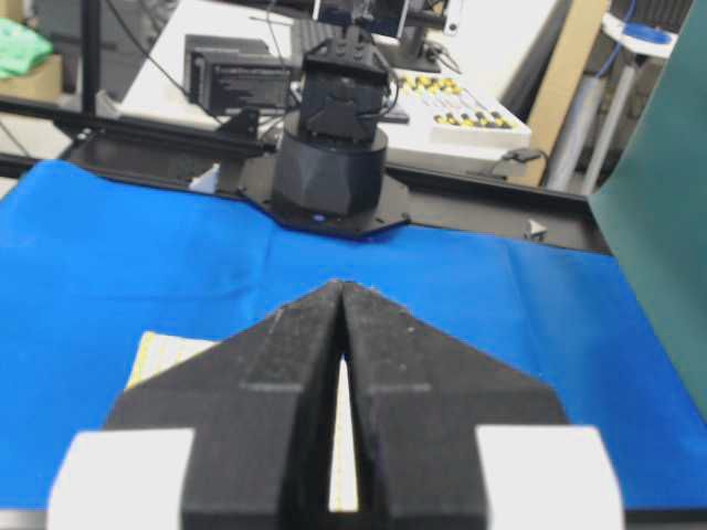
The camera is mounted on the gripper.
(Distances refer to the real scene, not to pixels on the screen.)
The spot at pixel (447, 226) lies at a distance from the spot at pixel (144, 225) of about 351 mm.
The depth of the spot at pixel (336, 93) is 696 mm.
The distance between the lens and the spot at pixel (660, 167) is 671 mm.
Between the spot at pixel (318, 150) and the spot at pixel (447, 226), the greater distance from the camera belongs to the spot at pixel (447, 226).
